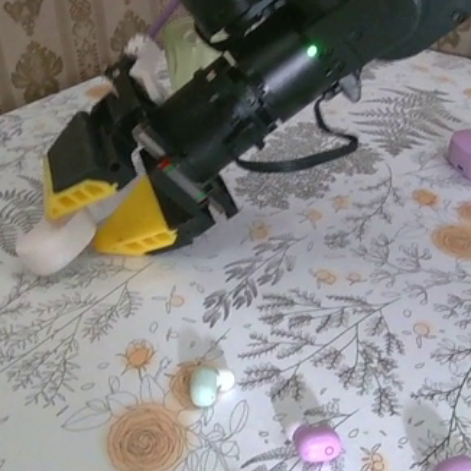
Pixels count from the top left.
For the earbuds at pixel 317,444, the width is 0.8 inches.
From the viewpoint of this photo, the earbuds at pixel 317,444 is 10.3 inches away.
